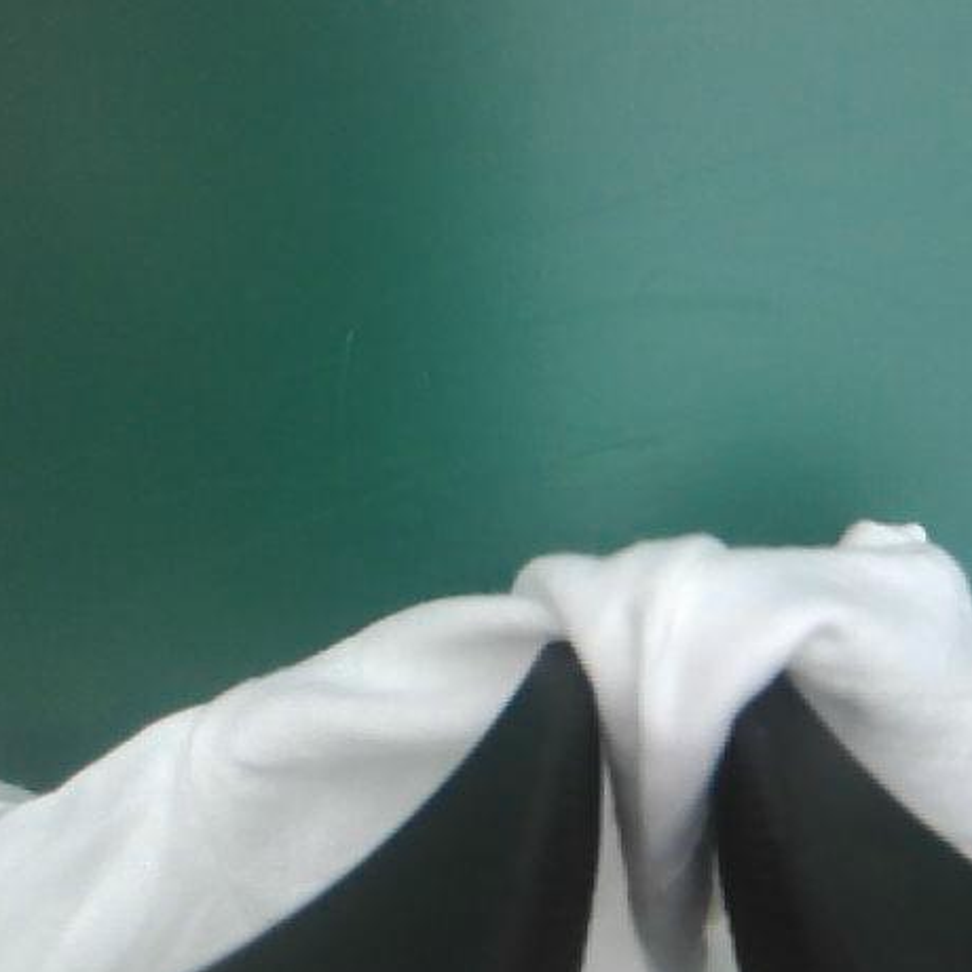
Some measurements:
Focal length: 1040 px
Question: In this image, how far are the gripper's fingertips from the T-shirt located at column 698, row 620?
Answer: 2.1 cm

